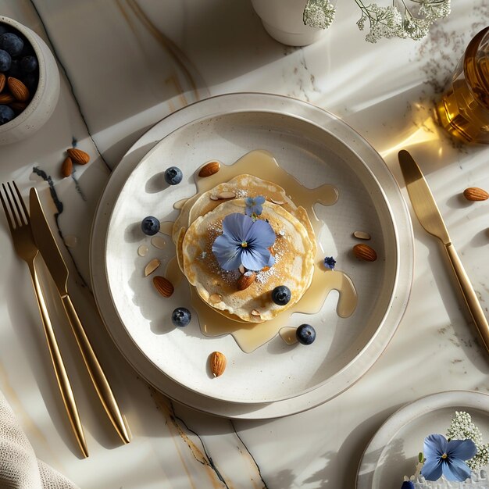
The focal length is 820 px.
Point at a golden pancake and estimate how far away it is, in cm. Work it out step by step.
Location: (265, 282)
Opposite edges: (179, 257), (313, 263)
Size in the image = sqrt((313 - 179)^2 + (263 - 257)^2) = 134 px
Physical size ≈ 10.9 cm
Depth = focal length * physical size / size in the image = 820 * 10.9 / 134 = 66.7 cm
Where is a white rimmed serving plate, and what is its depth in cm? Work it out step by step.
Location: (276, 358)
Opposite edges: (222, 412), (287, 98)
Size in the image = sqrt((287 - 222)^2 + (412 - 98)^2) = 321 px
Physical size ≈ 26.3 cm
Depth = focal length * physical size / size in the image = 820 * 26.3 / 321 = 67.2 cm
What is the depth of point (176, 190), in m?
0.678
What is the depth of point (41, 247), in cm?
68.4
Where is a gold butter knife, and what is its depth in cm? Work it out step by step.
Location: (71, 314)
Opposite edges: (29, 194), (123, 440)
Size in the image = sqrt((123 - 29)^2 + (440 - 194)^2) = 263 px
Physical size ≈ 21.9 cm
Depth = focal length * physical size / size in the image = 820 * 21.9 / 263 = 68.3 cm
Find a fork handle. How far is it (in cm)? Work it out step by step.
Location: (59, 365)
Opposite edges: (30, 263), (84, 455)
Size in the image = sqrt((84 - 30)^2 + (455 - 263)^2) = 199 px
Physical size ≈ 16.6 cm
Depth = focal length * physical size / size in the image = 820 * 16.6 / 199 = 68.4 cm
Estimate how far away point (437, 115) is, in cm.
70.8
